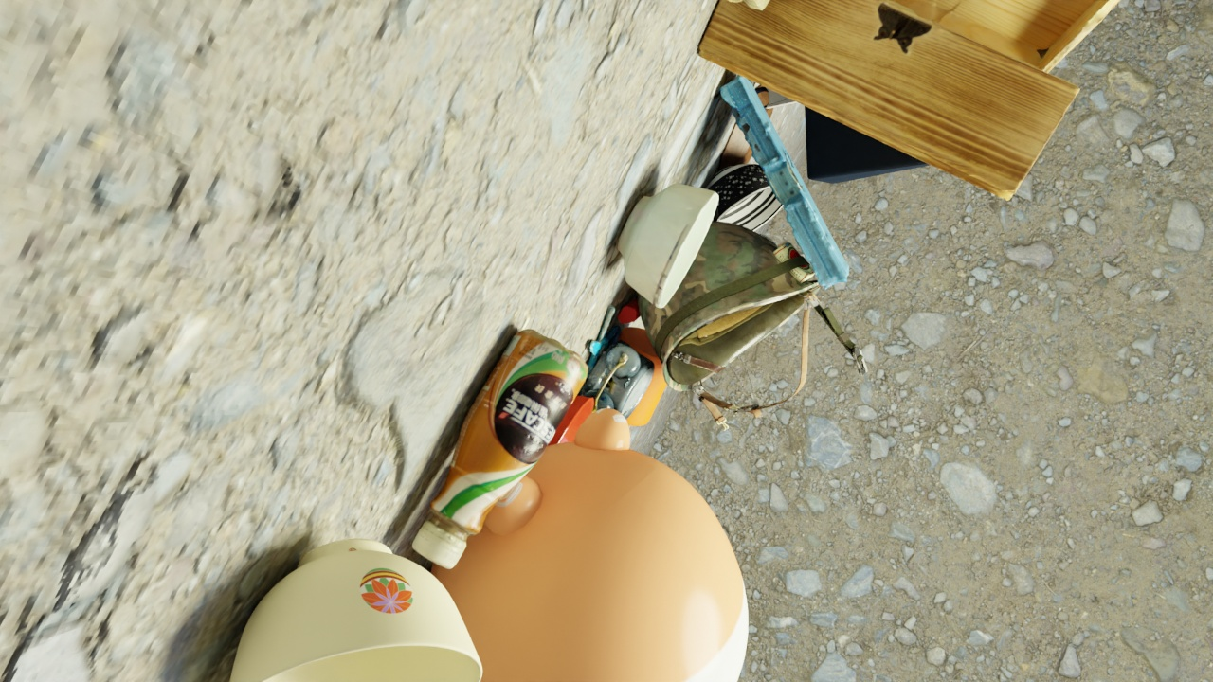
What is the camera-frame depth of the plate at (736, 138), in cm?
114.3
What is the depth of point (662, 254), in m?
0.760
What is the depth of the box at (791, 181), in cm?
93.7
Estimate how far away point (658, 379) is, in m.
1.038
